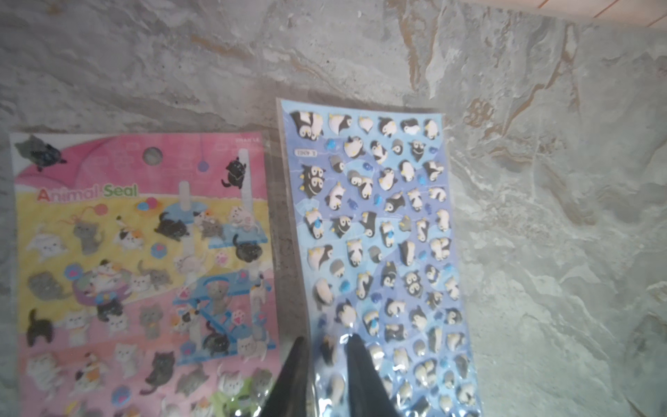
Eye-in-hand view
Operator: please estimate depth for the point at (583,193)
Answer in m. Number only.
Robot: 0.165
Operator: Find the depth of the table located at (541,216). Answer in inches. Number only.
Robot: 6.1
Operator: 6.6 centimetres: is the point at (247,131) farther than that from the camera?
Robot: Yes
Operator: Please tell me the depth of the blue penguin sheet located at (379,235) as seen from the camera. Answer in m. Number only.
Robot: 0.121
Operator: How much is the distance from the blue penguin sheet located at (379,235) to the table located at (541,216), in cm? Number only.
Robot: 12.0
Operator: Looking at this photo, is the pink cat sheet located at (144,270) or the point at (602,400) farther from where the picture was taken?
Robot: point at (602,400)
